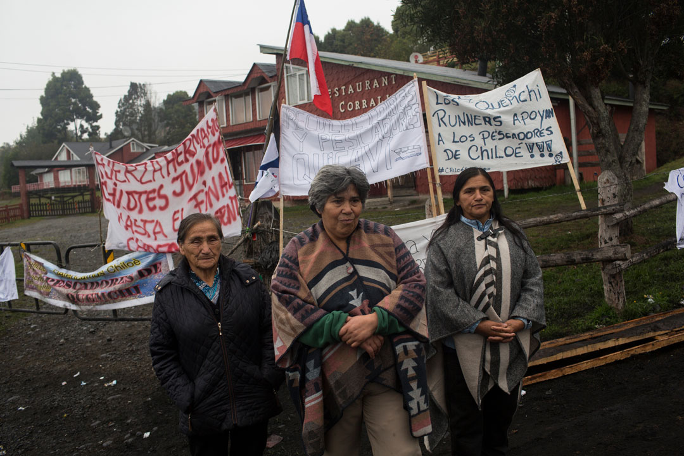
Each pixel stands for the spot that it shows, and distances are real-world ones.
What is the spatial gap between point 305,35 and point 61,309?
6.21 m

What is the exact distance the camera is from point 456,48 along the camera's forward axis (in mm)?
9297

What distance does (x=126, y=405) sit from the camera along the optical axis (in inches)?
190

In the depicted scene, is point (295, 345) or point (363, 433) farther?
point (363, 433)

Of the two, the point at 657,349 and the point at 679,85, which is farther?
the point at 679,85

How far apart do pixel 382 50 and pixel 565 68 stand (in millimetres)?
41799

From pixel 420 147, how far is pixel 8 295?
6.79 metres

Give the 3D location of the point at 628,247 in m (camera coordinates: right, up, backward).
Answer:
(2.86, -0.20, -5.18)

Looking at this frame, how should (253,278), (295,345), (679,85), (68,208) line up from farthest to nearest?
1. (68,208)
2. (679,85)
3. (253,278)
4. (295,345)

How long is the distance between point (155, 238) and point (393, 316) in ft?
12.3

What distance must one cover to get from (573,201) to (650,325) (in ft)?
27.2

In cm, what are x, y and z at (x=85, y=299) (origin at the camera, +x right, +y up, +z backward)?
(-308, -86, -622)

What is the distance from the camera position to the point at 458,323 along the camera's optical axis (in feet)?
9.52

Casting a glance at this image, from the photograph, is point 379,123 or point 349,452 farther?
point 379,123

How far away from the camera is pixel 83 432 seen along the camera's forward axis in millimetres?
4352

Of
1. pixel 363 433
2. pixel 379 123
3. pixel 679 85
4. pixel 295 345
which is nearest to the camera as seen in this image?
pixel 295 345

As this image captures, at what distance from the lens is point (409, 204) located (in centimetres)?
1650

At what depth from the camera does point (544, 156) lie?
16.2ft

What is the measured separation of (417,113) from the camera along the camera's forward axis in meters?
4.88

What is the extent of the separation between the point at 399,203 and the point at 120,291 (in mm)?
12245

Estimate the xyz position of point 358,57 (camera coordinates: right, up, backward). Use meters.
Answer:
(0.68, 7.14, -21.66)

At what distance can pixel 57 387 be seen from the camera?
18.0ft

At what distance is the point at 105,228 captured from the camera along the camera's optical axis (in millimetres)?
19703
